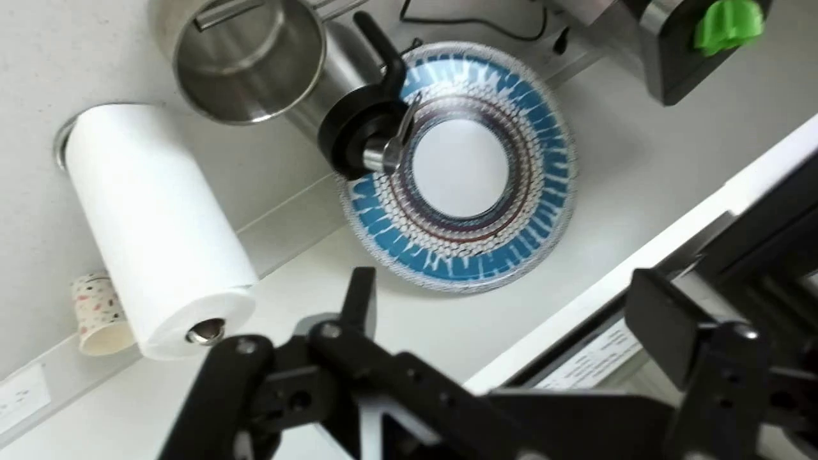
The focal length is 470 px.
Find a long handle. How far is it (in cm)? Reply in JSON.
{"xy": [393, 80], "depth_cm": 57.2}
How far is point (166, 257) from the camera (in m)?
0.463
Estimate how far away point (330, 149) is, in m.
0.585
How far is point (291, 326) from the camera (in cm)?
80.9
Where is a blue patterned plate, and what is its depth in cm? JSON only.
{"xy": [458, 221], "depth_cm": 79.6}
